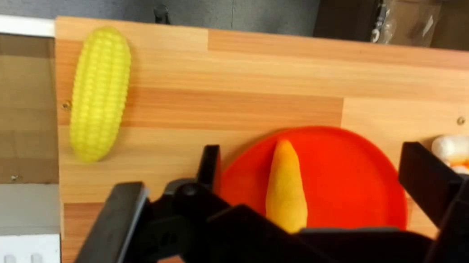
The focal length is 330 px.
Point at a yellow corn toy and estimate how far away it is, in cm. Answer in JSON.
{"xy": [99, 94], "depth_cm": 21.8}
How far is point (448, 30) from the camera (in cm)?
88.5
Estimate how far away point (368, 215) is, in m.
0.30
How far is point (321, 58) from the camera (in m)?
0.27
